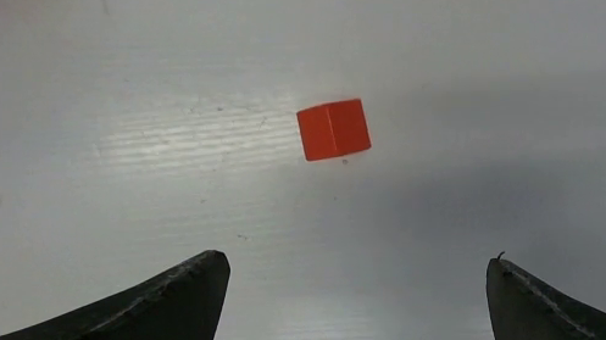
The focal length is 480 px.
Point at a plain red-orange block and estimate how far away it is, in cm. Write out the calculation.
Location: (333, 128)
Endpoints: (301, 137), (365, 123)
Apparent size = sqrt((365 - 301)**2 + (137 - 123)**2) = 66 px
Real size ~ 3.8 cm
Distance = focal length * real size / apparent size = 480 * 3.8 / 66 = 27.6 cm
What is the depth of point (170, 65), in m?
0.271
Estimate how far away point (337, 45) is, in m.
0.272
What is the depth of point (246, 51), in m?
0.271
